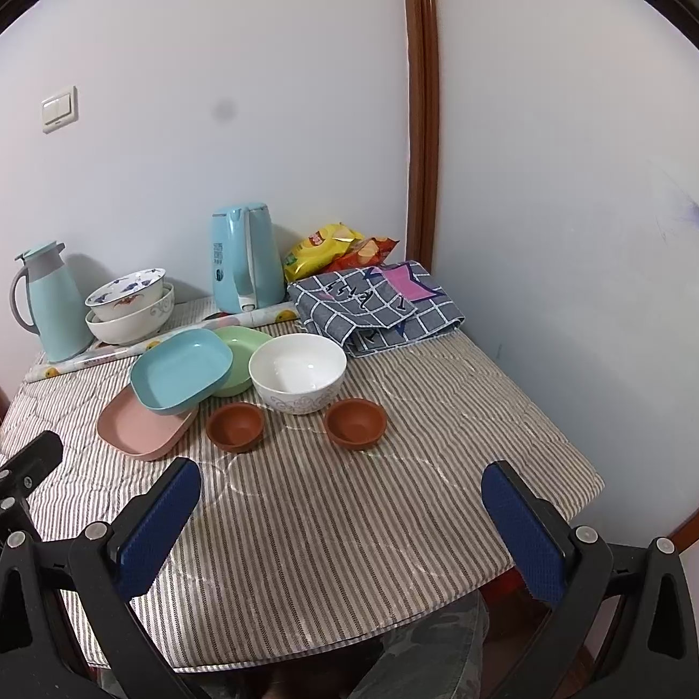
1. Would you say the white bowl seen at [297, 372] is wider than 180 mm? Answer yes or no.
No.
2. Length of the straight line joining the white bowl seen at [297, 372] and the teal kettle seen at [247, 263]?
The distance is about 203 mm.
3. From where this photo was taken, how far away is the white bowl seen at [297, 372]?
It's 450 mm away.
